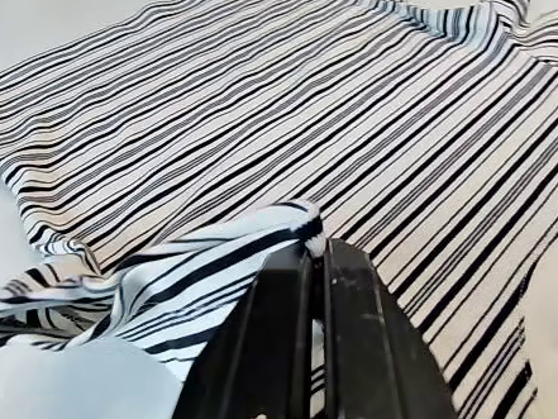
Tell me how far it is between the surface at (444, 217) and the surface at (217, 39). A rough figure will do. approx. 24 centimeters
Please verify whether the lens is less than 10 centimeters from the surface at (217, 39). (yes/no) no
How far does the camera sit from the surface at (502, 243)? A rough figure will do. approx. 16 centimeters
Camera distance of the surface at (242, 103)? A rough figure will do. approx. 26 centimeters
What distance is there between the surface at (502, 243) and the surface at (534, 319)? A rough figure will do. approx. 4 centimeters
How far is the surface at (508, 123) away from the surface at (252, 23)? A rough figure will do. approx. 22 centimeters
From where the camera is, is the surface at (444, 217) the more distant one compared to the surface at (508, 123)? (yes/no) no
